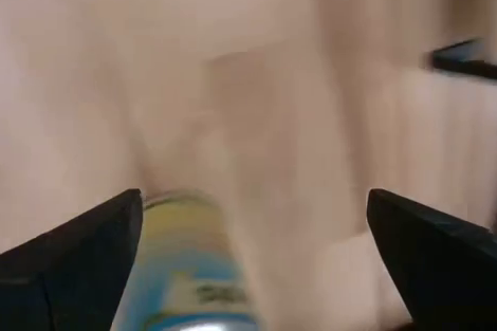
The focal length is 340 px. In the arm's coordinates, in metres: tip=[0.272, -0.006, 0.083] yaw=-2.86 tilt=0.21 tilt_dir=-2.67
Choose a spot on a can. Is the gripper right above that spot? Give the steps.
Can: at (180, 257)
Spot straight below the gripper: (212, 124)
Error right in the image ≈ -0.025 m
Error up in the image ≈ -0.043 m
Image right, in the arm's axes = (cos(yaw), sin(yaw)) = (cos(-2.86), sin(-2.86)) = (-0.961, -0.278)
Image up, in the arm's axes = (-sin(yaw), cos(yaw)) = (0.278, -0.961)
Move = error right × image right + error up × image up = -0.025 × (-0.961, -0.278) + (-0.043) × (0.278, -0.961) = (0.012, 0.048) m
Target = tip + move = (0.272, -0.006) + (0.012, 0.048) = (0.284, 0.042) m
Distance to move = √(0.012² + 0.048²) = 0.049 m
Lined up (within 0.02 m)? 0.049 ≥ 0.02, so no
